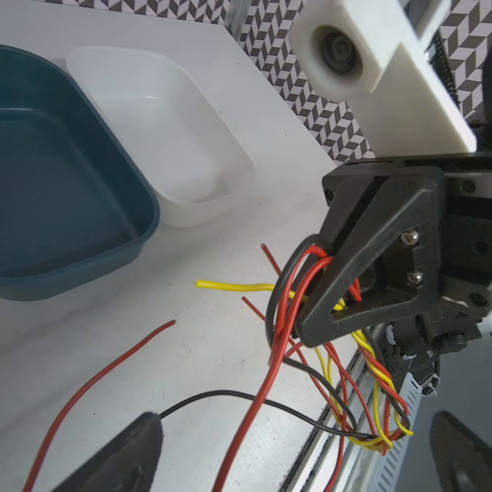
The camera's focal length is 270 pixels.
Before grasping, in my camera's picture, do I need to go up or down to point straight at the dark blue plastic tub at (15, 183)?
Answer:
Head up to aim at the dark blue plastic tub.
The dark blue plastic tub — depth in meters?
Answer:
The depth is 0.316 m.
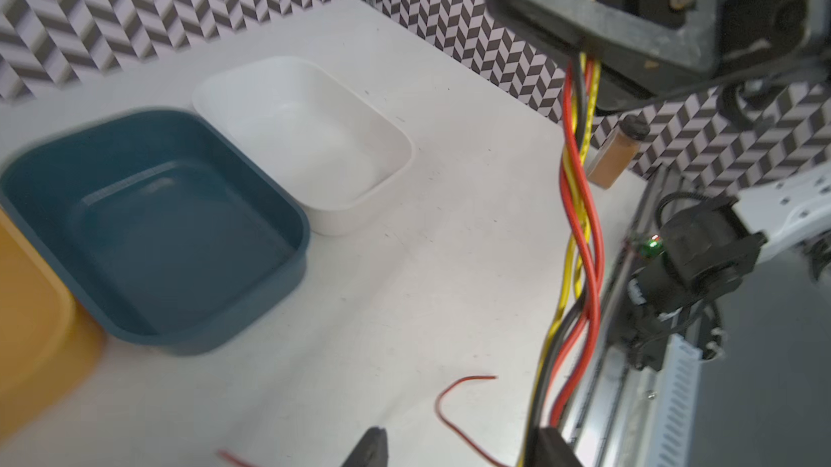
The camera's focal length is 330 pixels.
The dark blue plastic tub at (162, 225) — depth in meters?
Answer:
The depth is 0.378 m.
